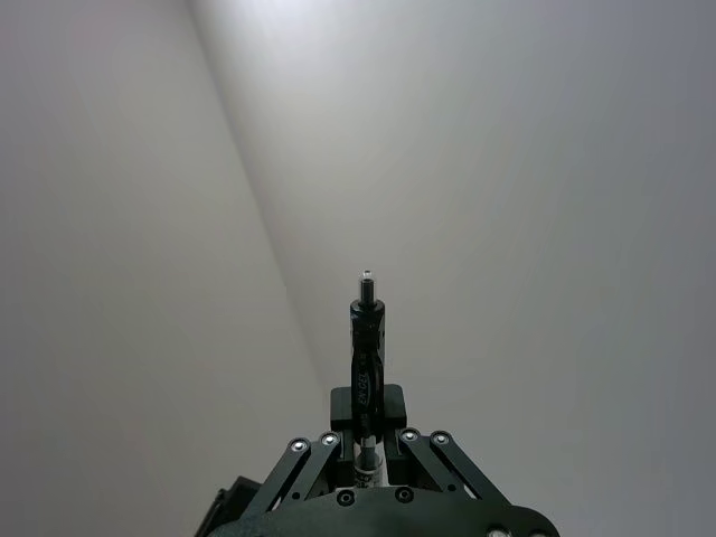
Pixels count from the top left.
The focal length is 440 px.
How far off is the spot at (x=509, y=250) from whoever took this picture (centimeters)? roughly 40.3 cm
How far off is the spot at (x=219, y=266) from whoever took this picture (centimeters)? roughly 81.1 cm
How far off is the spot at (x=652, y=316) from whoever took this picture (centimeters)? roughly 32.1 cm
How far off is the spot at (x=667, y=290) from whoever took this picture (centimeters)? roughly 30.9 cm
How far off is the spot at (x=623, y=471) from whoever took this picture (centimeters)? roughly 37.2 cm
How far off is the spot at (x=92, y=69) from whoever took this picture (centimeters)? roughly 70.5 cm
